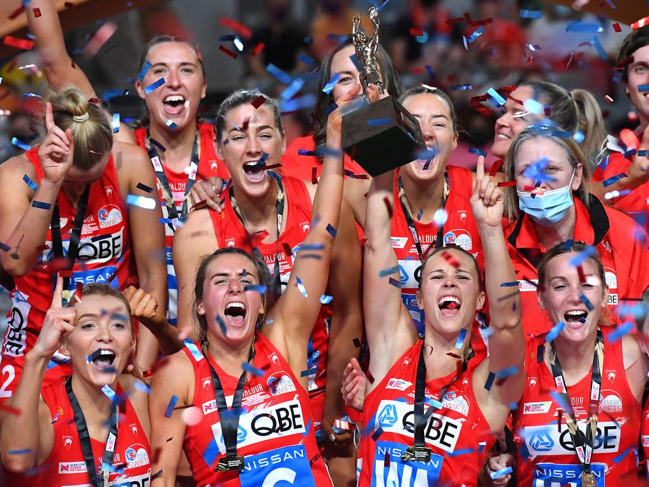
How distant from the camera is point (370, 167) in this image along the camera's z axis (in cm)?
754

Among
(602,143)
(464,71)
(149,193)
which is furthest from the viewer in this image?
(464,71)

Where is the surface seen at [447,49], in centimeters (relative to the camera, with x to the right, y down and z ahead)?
(80, -126, 1426)

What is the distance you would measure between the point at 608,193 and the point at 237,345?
2.42m

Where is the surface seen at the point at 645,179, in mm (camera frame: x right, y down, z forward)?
(1409, -282, 9641)

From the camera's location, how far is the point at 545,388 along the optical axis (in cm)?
819

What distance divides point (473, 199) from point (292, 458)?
1177 mm

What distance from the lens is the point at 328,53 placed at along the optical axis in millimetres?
10289

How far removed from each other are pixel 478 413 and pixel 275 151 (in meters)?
1.71

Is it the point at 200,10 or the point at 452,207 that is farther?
the point at 200,10

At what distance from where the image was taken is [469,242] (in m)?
9.02

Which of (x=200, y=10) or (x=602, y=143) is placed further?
(x=200, y=10)

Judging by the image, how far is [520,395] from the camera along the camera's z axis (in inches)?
312

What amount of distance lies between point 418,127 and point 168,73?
262cm

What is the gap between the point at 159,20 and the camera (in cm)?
1466

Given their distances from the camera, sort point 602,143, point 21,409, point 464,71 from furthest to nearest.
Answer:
point 464,71 > point 602,143 > point 21,409

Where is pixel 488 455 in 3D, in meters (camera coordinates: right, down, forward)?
(0.61, 0.79, 8.16)

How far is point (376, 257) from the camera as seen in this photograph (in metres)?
8.21

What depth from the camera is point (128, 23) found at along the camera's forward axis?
14258 millimetres

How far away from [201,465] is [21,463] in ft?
2.73

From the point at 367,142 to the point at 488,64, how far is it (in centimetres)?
682

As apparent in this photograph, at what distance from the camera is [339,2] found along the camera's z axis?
1453 centimetres

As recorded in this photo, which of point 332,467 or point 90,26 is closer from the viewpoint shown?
point 332,467
